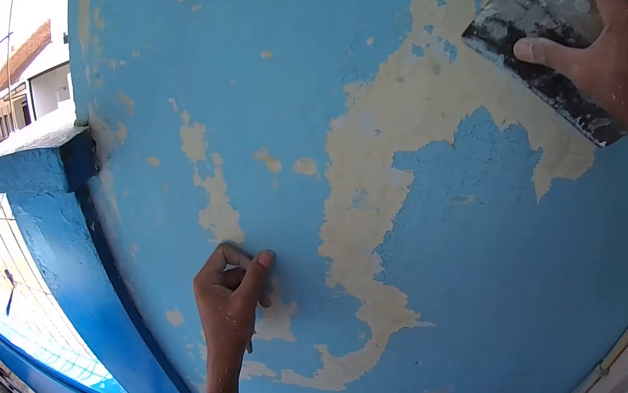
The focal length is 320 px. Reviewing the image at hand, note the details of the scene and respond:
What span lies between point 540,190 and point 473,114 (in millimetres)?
120

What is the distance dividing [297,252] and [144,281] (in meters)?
0.249

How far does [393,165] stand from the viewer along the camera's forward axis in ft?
0.948

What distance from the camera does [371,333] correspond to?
0.407 meters

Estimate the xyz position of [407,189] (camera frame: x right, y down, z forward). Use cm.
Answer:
(9.0, -0.7, 29.8)

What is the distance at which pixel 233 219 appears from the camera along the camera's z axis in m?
0.336

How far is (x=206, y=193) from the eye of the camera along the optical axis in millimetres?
322

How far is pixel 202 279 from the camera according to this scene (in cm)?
32.1

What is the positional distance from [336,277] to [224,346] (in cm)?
15.1

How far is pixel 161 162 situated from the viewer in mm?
310

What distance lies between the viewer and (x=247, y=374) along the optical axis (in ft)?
1.656

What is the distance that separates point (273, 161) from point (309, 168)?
36 mm

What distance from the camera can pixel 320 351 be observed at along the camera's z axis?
44.1 centimetres

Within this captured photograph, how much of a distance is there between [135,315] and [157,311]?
0.047 m

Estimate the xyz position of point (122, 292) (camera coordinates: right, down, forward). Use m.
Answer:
(-0.300, 0.136, 0.408)

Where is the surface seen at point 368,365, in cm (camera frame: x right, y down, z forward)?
(8.1, 26.9, 45.1)

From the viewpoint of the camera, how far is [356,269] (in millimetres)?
352
